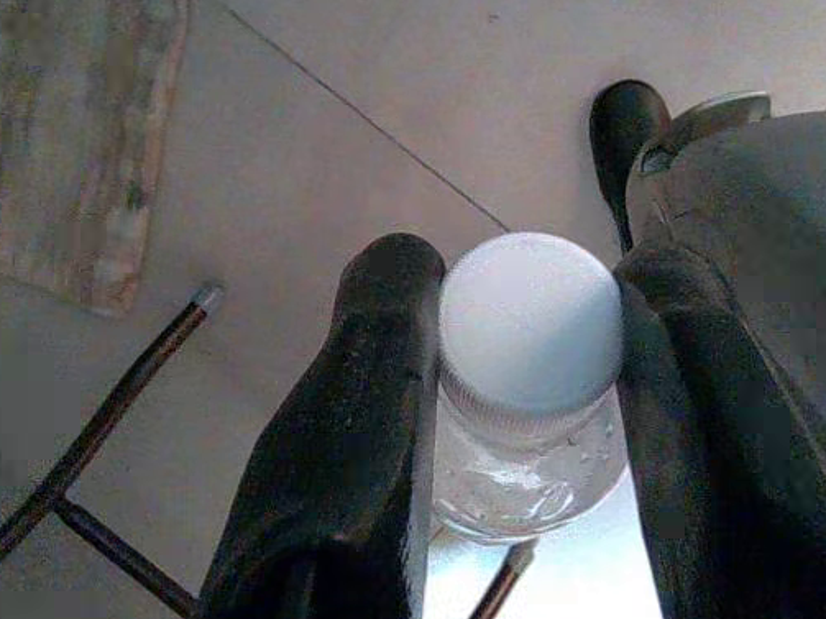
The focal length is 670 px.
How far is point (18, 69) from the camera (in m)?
0.661
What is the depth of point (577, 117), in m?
0.614
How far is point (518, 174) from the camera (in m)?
0.632
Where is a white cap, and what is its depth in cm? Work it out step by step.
Location: (531, 302)
Edge pixels: (524, 234), (536, 423)
Span in the image = √((536 − 524)² + (423 − 234)²) = 189 px
Actual span ≈ 2.7 cm
Distance = focal length × actual span / span in the image = 670 × 2.7 / 189 = 9.6 cm
